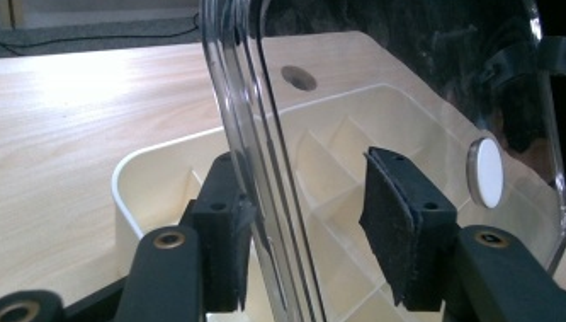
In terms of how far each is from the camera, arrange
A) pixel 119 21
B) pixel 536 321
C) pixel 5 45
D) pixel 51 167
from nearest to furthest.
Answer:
pixel 536 321 < pixel 51 167 < pixel 5 45 < pixel 119 21

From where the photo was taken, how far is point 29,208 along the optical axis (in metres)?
0.230

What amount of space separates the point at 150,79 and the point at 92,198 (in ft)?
0.485

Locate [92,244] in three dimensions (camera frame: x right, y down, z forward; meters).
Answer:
(-0.121, 0.053, 0.230)

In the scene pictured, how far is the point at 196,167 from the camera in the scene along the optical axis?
0.239 meters

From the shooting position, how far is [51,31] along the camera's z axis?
1.303m

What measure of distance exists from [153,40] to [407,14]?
1.534 meters

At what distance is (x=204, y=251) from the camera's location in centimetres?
7.6

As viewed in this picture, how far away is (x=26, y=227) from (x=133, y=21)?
5.140 ft

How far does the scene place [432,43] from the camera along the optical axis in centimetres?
21.9

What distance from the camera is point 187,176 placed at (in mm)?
239

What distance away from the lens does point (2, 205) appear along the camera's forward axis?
0.739ft

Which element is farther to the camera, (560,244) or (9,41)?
(9,41)

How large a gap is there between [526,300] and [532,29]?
0.964 ft

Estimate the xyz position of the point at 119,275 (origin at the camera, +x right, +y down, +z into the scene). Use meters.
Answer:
(-0.100, 0.070, 0.224)

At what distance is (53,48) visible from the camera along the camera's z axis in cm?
125.6

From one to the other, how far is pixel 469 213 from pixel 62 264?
244 mm

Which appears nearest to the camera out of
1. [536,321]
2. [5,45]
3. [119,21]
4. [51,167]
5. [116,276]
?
[536,321]

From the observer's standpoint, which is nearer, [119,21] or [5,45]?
[5,45]

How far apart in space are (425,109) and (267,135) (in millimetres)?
158

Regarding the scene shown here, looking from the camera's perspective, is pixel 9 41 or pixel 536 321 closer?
pixel 536 321

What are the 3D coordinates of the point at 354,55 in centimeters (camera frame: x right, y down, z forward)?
(3.5, -5.1, 18.0)

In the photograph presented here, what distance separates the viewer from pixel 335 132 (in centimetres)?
17.2
